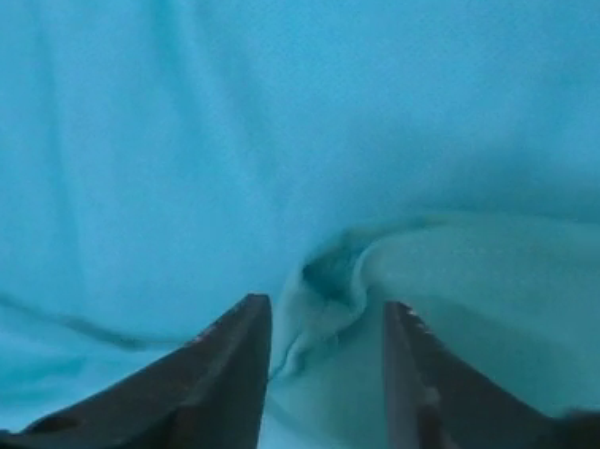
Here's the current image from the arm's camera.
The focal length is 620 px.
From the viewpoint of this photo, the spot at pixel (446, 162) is 0.174 m away.
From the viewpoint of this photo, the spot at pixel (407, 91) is 0.174 m away.
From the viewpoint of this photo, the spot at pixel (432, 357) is 0.103 m away.
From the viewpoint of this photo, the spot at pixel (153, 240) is 0.217 m away.
